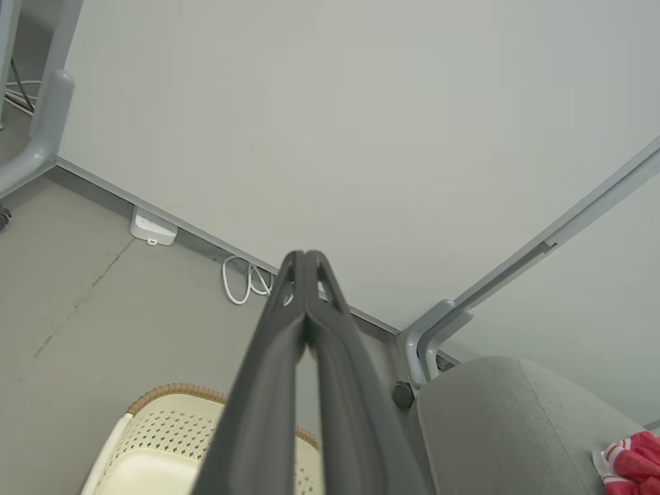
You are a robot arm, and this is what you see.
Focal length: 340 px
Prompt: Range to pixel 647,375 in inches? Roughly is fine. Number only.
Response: 44

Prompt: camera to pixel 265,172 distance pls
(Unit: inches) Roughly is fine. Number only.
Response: 26

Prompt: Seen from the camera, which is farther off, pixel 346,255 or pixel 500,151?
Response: pixel 346,255

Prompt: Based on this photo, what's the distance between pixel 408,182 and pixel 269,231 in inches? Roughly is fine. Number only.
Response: 12

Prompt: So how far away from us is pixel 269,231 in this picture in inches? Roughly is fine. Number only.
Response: 29

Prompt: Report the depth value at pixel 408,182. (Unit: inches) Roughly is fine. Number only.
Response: 27

